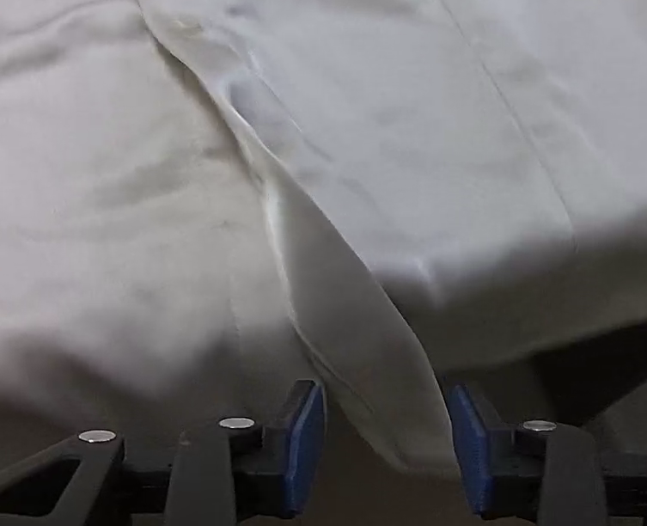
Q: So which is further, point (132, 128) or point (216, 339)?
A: point (132, 128)
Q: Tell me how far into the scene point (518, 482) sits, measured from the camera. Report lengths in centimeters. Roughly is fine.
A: 8 cm
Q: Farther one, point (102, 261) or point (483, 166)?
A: point (483, 166)
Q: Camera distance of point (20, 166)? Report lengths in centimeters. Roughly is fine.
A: 20 cm
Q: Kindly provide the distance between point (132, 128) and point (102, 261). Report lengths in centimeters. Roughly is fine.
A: 5 cm
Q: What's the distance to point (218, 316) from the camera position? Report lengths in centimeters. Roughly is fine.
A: 18 cm
